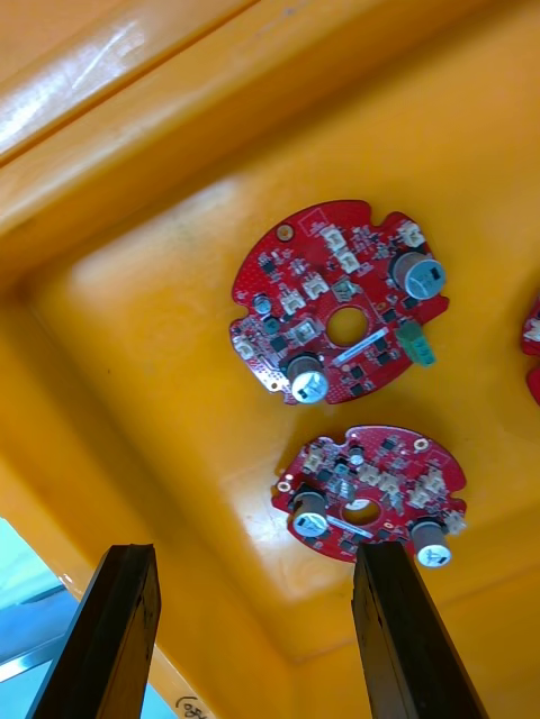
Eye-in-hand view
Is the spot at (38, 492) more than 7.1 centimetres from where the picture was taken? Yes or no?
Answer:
Yes
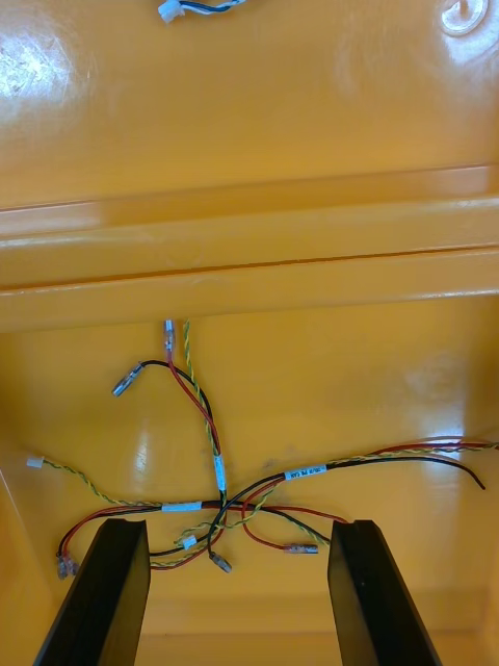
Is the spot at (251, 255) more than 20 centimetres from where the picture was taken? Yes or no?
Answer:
No
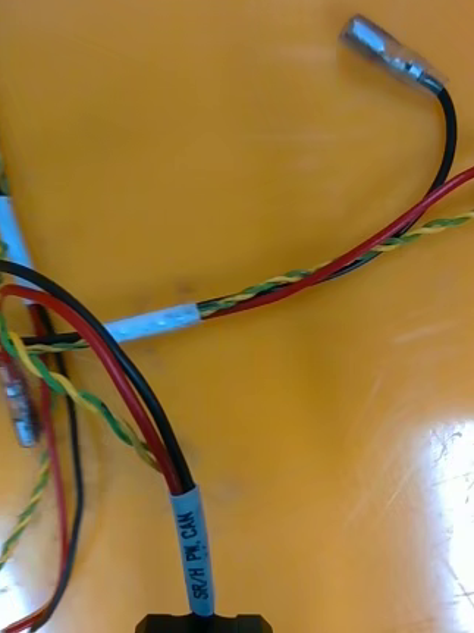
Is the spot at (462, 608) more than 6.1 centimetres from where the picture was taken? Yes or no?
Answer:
Yes
